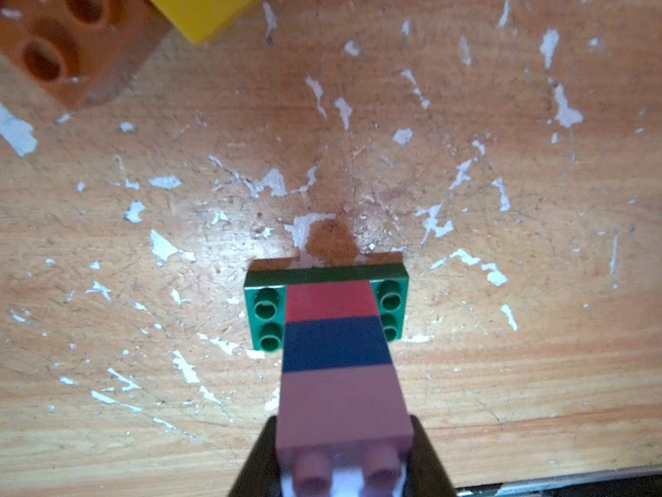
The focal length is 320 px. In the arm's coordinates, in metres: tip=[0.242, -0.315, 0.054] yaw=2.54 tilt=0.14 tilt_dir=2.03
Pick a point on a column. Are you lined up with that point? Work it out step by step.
Column: pixel (334, 340)
Spot straight below the gripper: (339, 430)
Gap right in the image ≈ 0.000 m
Gap up in the image ≈ 0.021 m
Image right, in the arm's axes = (cos(yaw), sin(yaw)) = (cos(2.54), sin(2.54)) = (-0.824, 0.566)
Image up, in the arm's axes = (-sin(yaw), cos(yaw)) = (-0.566, -0.824)
Move = gap right × image right + gap up × image up = 0.000 × (-0.824, 0.566) + 0.021 × (-0.566, -0.824) = (-0.012, -0.017) m
Target = tip + move = (0.242, -0.315) + (-0.012, -0.017) = (0.230, -0.332) m
Distance to move = √((-0.012)² + (-0.017)²) = 0.021 m
Lined up (within 0.02 m)? 0.021 ≥ 0.02, so no
